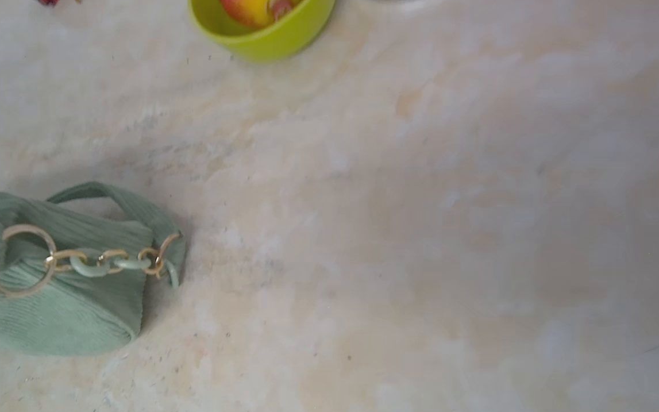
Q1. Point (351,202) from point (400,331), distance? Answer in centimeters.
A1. Around 7.7 cm

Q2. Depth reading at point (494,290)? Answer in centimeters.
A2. Around 21.8 cm

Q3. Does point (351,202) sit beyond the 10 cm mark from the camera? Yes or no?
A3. Yes

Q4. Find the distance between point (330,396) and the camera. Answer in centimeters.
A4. Around 22.0 cm

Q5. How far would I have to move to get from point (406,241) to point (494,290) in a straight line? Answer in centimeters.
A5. Around 4.9 cm

